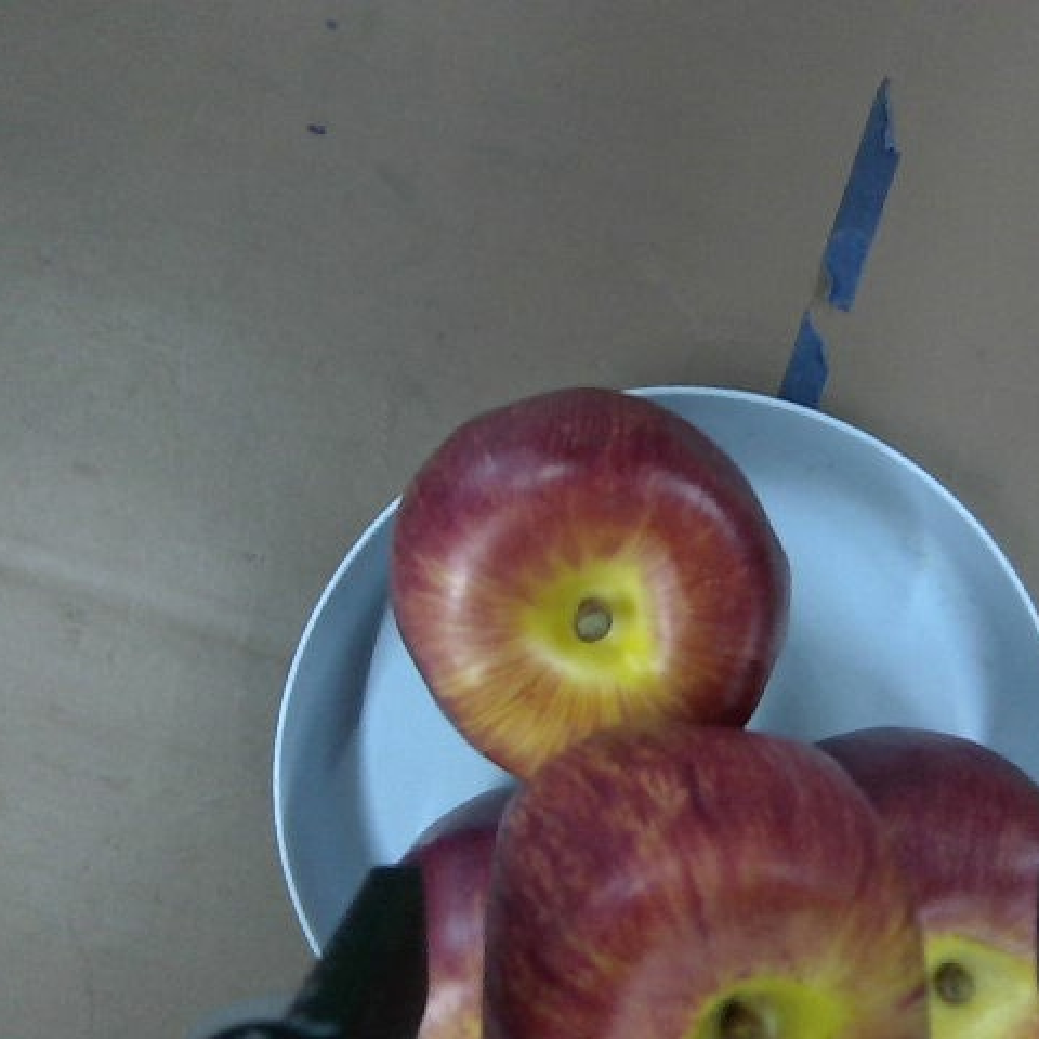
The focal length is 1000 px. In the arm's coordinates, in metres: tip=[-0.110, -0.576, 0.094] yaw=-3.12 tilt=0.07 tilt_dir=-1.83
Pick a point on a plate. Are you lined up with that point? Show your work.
Plate: at (914, 628)
Spot straight below the gripper: (728, 888)
Error right in the image ≈ 0.052 m
Error up in the image ≈ 0.030 m
Image right, in the arm's axes = (cos(yaw), sin(yaw)) = (cos(-3.12), sin(-3.12)) = (-1.000, -0.022)
Image up, in the arm's axes = (-sin(yaw), cos(yaw)) = (0.022, -1.000)
Move = error right * image right + error up * image up = 0.052 * (-1.000, -0.022) + 0.030 * (0.022, -1.000) = (-0.051, -0.031) m
New position = tip + move = (-0.110, -0.576) + (-0.051, -0.031) = (-0.161, -0.607) m
Length of the move = sqrt((-0.051)^2 + (-0.031)^2) = 0.060 m
Lined up (within 0.02 m)? 0.060 >= 0.02, so no
